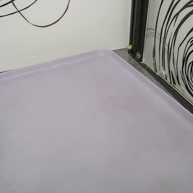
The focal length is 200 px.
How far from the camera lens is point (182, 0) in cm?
37.3

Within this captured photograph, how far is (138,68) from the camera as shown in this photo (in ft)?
1.37

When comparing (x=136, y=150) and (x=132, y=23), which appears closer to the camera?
(x=136, y=150)

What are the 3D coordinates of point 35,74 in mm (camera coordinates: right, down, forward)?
(-125, -42, 424)

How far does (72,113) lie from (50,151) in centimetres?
7.5

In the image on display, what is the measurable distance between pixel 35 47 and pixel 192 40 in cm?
32.9

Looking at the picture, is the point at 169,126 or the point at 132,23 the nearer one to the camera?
the point at 169,126

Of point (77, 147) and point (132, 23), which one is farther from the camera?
point (132, 23)

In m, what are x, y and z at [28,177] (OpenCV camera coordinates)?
(-0.078, 0.088, 0.233)

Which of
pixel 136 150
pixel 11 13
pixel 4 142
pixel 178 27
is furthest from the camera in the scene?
pixel 11 13

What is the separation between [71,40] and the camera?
488mm

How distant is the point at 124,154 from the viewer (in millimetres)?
252

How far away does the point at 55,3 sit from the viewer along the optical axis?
0.44 m

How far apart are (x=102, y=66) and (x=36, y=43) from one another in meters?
0.16

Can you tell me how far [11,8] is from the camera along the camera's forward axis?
1.394 feet

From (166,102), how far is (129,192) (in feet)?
0.53

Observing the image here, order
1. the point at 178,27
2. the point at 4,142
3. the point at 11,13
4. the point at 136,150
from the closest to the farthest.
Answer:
the point at 136,150
the point at 4,142
the point at 178,27
the point at 11,13

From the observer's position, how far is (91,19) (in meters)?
0.48

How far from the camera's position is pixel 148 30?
0.50 m

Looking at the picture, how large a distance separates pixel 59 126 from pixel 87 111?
0.165 feet

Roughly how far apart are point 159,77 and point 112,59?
119 mm

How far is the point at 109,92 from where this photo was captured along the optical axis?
1.176ft

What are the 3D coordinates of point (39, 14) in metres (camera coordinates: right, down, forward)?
(-0.121, -0.162, 0.445)
